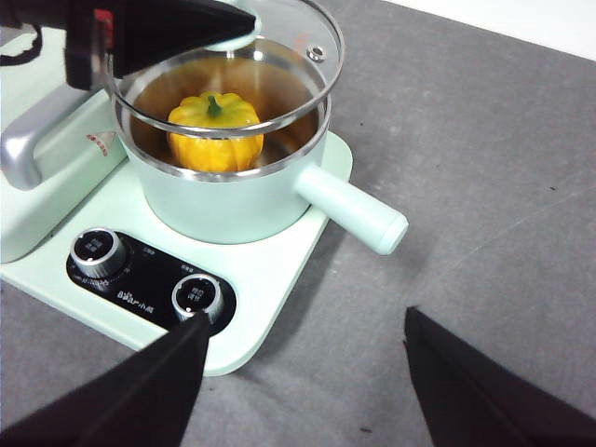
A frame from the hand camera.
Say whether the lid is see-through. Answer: Yes, the lid is see-through.
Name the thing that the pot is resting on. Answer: The pale green cooker with two knobs
What's the camera's distance to the point at (235, 229)? Roughly is fine. Answer: 319 millimeters.
what is distance of the grey table near (485, 186) to the camera
Roughly is fine. Answer: 465 millimeters.
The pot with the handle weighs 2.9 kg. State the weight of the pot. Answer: 2.9 kg
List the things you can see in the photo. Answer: A pale green pot, a clear lid, a yellow pumpkin, a pale green cooker with two knobs, a grey surface and dark gripper parts are in view.
